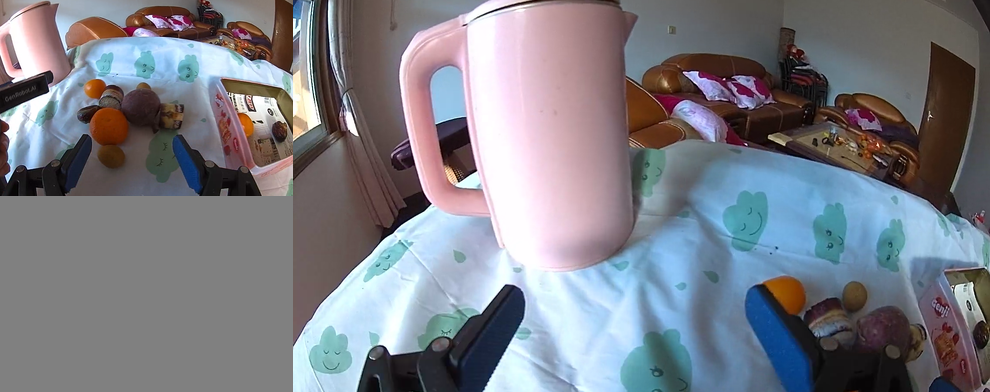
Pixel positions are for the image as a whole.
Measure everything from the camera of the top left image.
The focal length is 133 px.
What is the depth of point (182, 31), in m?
2.062
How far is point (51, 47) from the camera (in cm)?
26.0
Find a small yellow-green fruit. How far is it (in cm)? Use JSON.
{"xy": [111, 156], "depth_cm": 12.8}
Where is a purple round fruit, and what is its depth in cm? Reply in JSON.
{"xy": [140, 110], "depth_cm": 15.4}
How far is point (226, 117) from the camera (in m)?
0.139
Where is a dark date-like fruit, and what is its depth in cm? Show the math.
Position in the image: (87, 113)
Opposite edges: (79, 121), (94, 105)
Size in the image = sqrt((94 - 79)**2 + (121 - 105)**2) = 22 px
Real size ~ 3.0 cm
Depth = focal length * real size / size in the image = 133 * 3.0 / 22 = 18.1 cm
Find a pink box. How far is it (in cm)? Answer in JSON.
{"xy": [222, 125], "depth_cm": 14.7}
